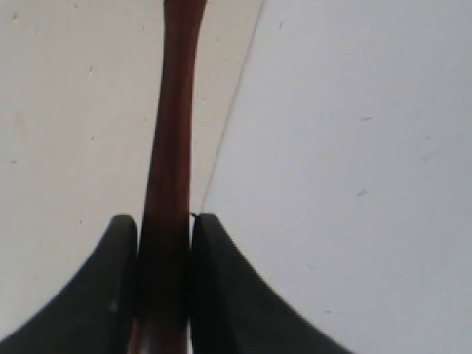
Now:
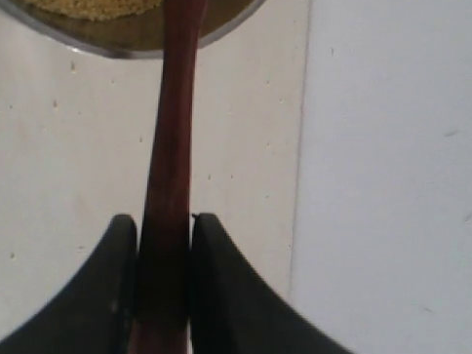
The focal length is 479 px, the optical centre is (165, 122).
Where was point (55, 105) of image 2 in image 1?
[14, 17]
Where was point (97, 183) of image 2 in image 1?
[40, 104]
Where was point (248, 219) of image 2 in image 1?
hidden
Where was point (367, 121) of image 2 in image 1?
[296, 96]
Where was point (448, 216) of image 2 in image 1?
[343, 191]
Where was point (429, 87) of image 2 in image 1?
[356, 76]
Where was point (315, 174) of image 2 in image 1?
[239, 135]
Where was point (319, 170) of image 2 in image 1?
[243, 132]
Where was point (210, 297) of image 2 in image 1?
on the gripper
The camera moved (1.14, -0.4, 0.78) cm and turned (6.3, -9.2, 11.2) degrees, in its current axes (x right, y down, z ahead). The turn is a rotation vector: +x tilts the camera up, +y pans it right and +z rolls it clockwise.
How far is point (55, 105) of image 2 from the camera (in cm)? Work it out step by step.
In image 1: (14, 17)
Lens distortion: small
Corrected for the turn = (14, 17) rotated by (-6.3, 9.2, -11.2) degrees = (85, 96)
Shift in x = 85 - 55 = 30 px
Pixels from centre = 85 - 165 = -80 px
Depth = (focal length · move right - pixels from centre · move ahead) / shift = (479 · 1.14 - (-80) · 0.78) / 30 = (546.06 - (-62.4)) / 30 = 608.46 / 30 = 20.3 cm
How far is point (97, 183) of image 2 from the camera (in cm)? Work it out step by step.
In image 1: (40, 104)
Lens distortion: small
Corrected for the turn = (40, 104) rotated by (-6.3, 9.2, -11.2) degrees = (123, 173)
Shift in x = 123 - 97 = 26 px
Pixels from centre = 123 - 165 = -42 px
Depth = (focal length · move right - pixels from centre · move ahead) / shift = (479 · 1.14 - (-42) · 0.78) / 26 = (546.06 - (-32.76)) / 26 = 578.82 / 26 = 22.3 cm
